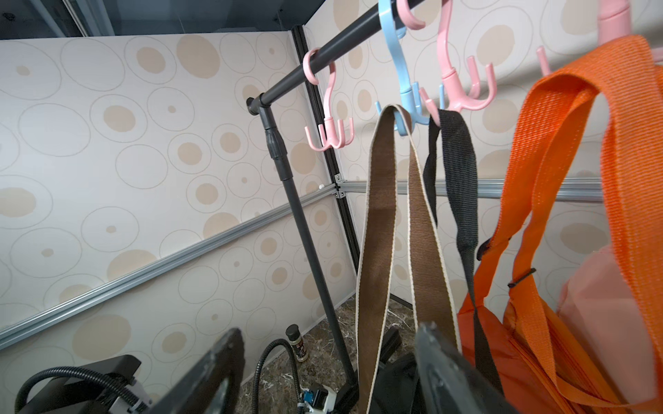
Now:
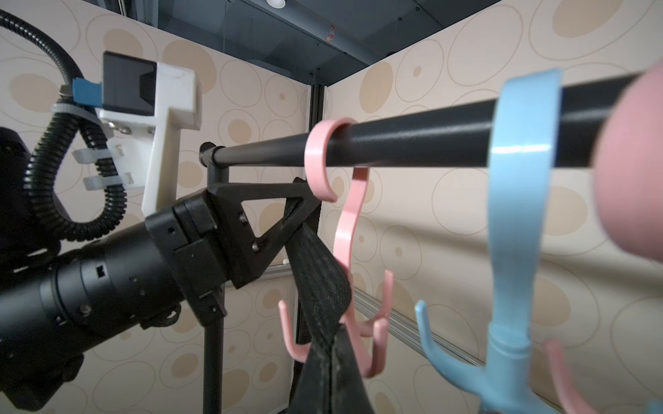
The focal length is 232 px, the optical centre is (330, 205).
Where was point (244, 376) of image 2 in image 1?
hidden
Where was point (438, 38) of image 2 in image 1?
out of view
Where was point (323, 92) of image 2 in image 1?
[302, 32]
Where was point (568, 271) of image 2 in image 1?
[511, 84]
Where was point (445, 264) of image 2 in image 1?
hidden
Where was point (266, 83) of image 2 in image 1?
[255, 44]
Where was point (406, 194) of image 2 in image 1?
[395, 86]
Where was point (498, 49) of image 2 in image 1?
out of view
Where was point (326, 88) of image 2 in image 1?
[304, 26]
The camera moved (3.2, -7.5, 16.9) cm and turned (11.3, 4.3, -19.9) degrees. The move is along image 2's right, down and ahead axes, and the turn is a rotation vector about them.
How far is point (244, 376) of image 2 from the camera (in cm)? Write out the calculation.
Match in image 1: hidden, so can't triangulate
Depth by eye ≈ 68.0 cm
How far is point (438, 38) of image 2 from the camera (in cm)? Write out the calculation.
Match in image 1: out of view, so can't triangulate
Depth by eye ≈ 41.2 cm
